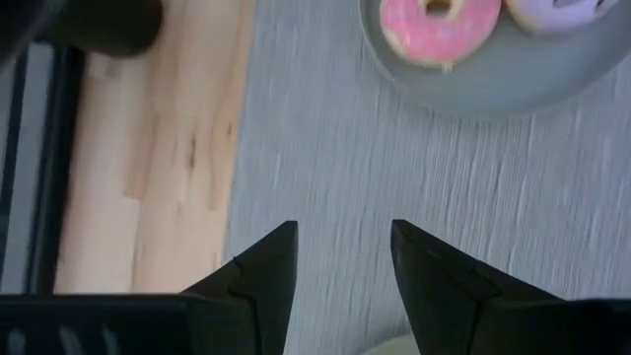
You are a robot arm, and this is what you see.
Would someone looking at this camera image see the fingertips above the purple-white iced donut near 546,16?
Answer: no
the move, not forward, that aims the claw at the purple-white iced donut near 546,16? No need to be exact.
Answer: right: 6 in and up: 3 in
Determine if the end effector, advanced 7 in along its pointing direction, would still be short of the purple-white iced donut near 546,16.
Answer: no
